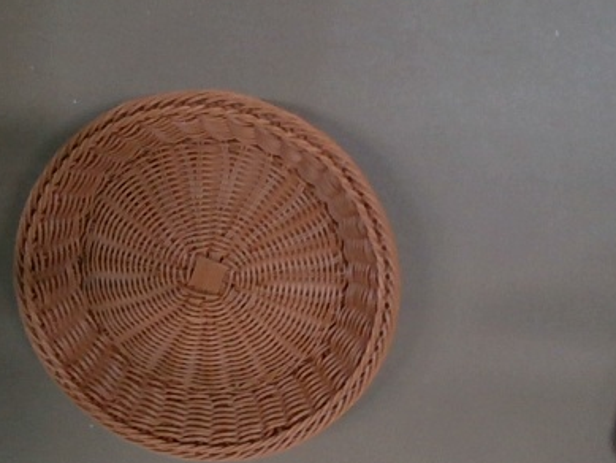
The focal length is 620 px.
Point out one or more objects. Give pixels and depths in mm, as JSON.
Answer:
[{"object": "round reddish-brown basket", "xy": [208, 273], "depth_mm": 496}]

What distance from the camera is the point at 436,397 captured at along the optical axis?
1.761 feet

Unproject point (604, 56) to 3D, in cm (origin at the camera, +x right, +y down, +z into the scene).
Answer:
(21.8, -12.9, 47.1)

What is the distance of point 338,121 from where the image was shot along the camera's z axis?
0.482 metres

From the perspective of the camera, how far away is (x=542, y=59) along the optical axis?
472mm

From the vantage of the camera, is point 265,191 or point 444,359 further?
point 444,359

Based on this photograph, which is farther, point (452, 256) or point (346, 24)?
point (452, 256)

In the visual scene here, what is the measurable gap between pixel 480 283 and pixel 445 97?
0.152 metres

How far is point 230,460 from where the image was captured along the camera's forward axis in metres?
0.492

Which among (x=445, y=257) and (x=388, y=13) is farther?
(x=445, y=257)

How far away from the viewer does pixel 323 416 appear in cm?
48.3

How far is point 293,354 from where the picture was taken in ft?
1.683

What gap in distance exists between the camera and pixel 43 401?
54.1 centimetres

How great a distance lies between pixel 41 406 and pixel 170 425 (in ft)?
0.442

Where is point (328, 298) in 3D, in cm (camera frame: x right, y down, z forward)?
(1.6, 5.5, 50.0)

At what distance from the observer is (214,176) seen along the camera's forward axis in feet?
1.563

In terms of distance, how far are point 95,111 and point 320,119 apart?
0.587 ft

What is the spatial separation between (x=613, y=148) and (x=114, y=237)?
0.396 meters
